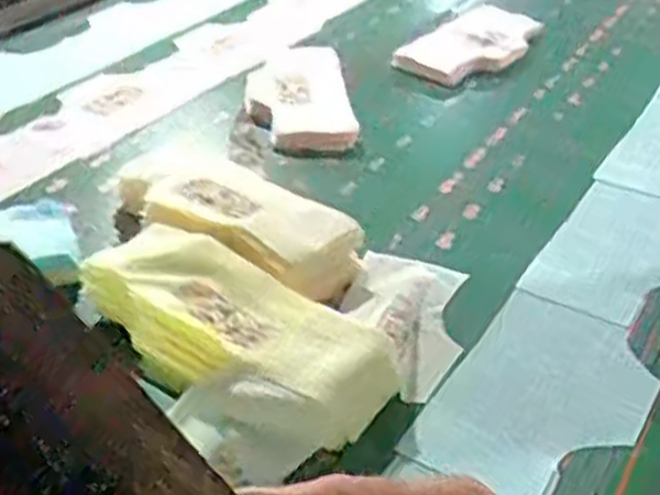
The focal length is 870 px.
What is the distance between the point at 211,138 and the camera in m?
1.191

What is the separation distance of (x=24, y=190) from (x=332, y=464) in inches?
22.66

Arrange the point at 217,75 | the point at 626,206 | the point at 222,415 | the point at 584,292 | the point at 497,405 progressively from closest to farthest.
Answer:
1. the point at 222,415
2. the point at 497,405
3. the point at 584,292
4. the point at 626,206
5. the point at 217,75

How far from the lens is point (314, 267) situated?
88.8cm

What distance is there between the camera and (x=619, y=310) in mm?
943

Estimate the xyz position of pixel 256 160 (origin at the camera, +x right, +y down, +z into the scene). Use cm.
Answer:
(-9.7, -11.6, 115.4)

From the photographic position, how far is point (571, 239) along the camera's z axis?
966 mm

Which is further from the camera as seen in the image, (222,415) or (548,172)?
(548,172)

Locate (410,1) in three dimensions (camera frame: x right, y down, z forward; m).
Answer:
(0.150, -0.458, 1.624)

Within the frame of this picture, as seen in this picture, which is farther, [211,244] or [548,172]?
[548,172]

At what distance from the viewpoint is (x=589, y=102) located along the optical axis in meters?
1.340

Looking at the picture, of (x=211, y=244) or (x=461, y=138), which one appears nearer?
(x=211, y=244)

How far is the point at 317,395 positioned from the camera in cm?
71.4

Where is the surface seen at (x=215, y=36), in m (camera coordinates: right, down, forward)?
(-0.196, -0.358, 1.474)

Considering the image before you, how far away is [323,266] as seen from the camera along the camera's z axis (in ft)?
2.928

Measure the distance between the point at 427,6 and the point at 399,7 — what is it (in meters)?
0.052

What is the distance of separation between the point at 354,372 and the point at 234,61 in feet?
2.537

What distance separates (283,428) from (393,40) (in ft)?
3.668

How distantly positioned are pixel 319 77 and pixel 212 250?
0.534m

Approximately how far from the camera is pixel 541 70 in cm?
140.4

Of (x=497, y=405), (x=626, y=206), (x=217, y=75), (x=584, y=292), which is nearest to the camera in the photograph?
(x=497, y=405)

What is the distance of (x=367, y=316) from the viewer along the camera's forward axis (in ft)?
2.821

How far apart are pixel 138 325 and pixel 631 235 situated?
57.4 cm
